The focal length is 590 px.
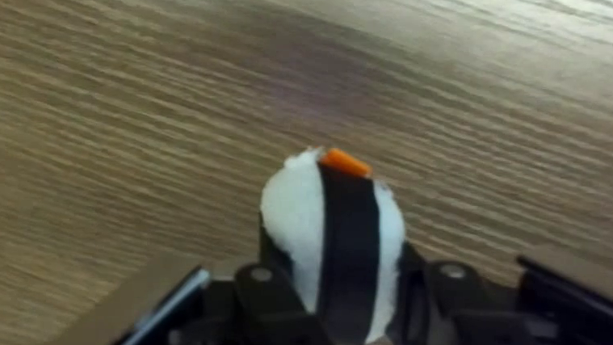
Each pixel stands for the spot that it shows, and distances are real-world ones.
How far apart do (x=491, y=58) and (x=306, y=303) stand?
0.431 feet

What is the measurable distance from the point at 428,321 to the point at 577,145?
5.49 inches

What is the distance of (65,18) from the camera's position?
207 mm

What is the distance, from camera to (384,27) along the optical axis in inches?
8.30

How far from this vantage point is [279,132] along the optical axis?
21.7 centimetres

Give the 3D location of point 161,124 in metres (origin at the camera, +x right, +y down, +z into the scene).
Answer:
(-0.054, -0.018, 0.215)

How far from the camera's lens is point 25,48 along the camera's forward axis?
208mm

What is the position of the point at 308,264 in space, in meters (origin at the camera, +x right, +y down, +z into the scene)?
(0.000, 0.023, 0.147)

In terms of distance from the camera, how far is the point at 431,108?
0.713 ft

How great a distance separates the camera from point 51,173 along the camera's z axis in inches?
8.58

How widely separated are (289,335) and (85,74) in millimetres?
151

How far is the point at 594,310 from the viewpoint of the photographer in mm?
119

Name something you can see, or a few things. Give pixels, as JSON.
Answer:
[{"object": "orange nub", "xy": [346, 162]}, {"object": "black lengthwise band", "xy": [350, 256]}]

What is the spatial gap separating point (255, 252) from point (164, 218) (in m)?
0.037

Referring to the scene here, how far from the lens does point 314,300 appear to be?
119 millimetres
